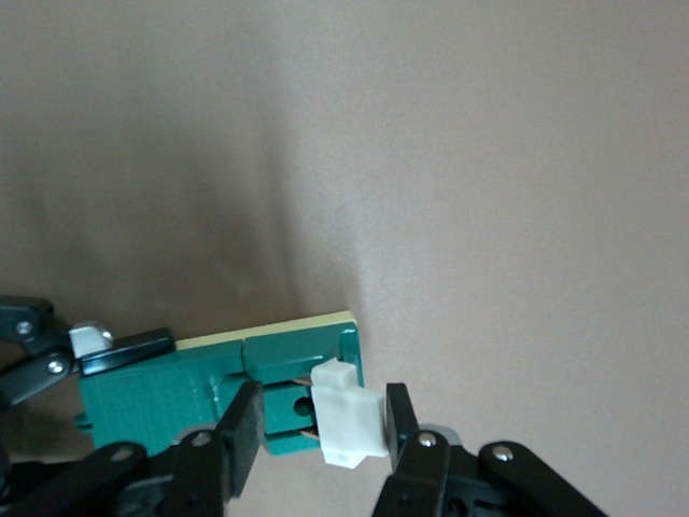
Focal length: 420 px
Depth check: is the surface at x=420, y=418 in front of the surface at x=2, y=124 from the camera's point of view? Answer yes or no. no
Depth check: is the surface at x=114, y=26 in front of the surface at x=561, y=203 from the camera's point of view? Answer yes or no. yes
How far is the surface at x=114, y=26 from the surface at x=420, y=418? I'd say 24.5 cm.
